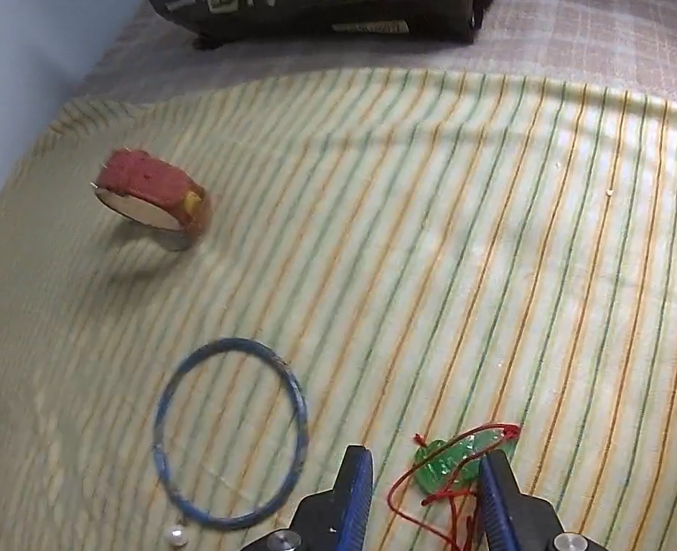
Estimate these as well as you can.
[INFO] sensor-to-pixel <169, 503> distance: 5.9 inches
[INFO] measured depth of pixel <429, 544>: 4.4 inches
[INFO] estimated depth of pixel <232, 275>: 7.3 inches
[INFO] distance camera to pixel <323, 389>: 5.8 inches
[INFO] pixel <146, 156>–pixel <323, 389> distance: 4.7 inches
